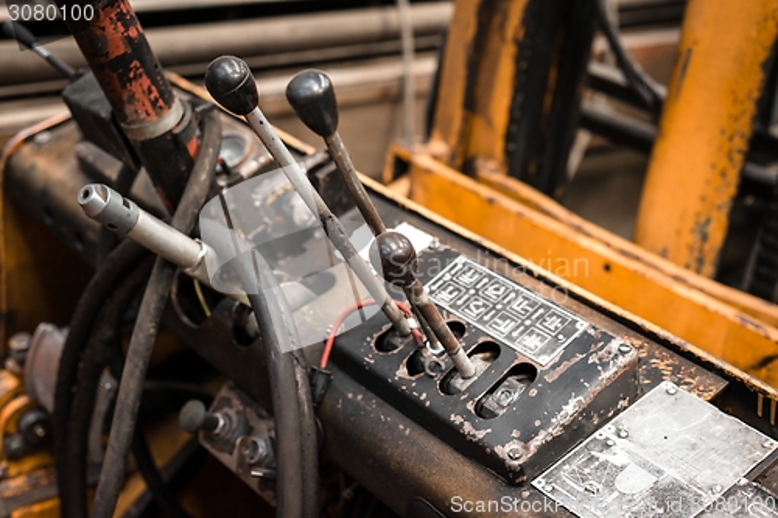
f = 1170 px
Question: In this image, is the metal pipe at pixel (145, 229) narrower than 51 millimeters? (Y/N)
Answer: Y.

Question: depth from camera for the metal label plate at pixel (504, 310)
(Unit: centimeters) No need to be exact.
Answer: 116 centimeters.

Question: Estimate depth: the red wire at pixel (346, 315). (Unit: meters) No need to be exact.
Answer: 1.19 meters.

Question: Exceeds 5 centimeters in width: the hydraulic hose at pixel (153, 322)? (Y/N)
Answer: N.

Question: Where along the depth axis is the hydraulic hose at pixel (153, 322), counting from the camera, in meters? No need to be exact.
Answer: 1.15 meters.

